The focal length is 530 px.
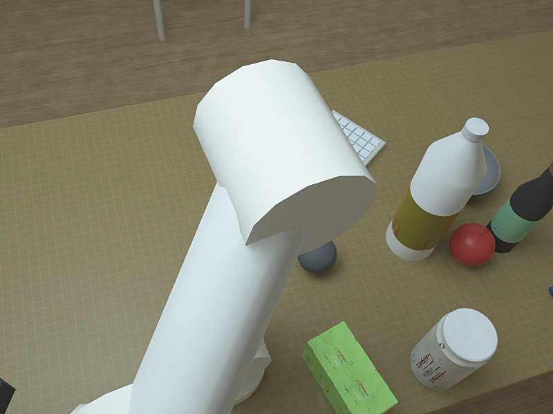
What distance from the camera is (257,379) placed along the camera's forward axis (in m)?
0.776

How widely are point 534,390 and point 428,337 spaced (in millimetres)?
1078

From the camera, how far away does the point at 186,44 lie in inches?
90.17

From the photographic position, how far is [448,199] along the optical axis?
2.512ft

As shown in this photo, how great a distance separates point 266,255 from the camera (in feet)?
1.288

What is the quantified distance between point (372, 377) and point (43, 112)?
1.756 metres

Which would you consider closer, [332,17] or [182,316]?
[182,316]

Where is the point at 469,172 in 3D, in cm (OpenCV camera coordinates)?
(26.3, -4.7, 72.7)

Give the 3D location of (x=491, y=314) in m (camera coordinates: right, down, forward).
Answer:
(0.361, 0.180, 0.893)

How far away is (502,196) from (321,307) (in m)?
0.431

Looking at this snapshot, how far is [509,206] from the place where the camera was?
874 millimetres

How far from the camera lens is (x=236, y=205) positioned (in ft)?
1.267

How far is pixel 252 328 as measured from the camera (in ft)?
1.327

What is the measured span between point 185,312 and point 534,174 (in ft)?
2.917

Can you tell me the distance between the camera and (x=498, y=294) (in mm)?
913

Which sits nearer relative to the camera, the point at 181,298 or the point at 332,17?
the point at 181,298

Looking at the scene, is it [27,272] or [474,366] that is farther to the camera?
[27,272]
